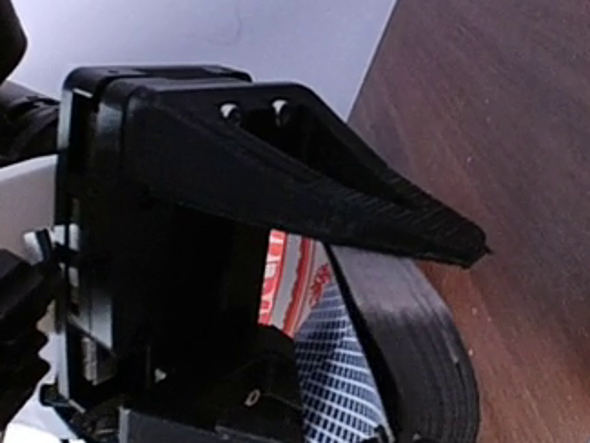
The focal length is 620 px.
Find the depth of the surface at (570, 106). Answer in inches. 7.6 inches.
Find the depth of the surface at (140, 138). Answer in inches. 5.2 inches.
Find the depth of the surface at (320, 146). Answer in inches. 6.5 inches.
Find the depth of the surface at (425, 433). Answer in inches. 4.1 inches.
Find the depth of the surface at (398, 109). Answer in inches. 13.6 inches.
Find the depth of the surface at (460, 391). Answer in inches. 4.3 inches.
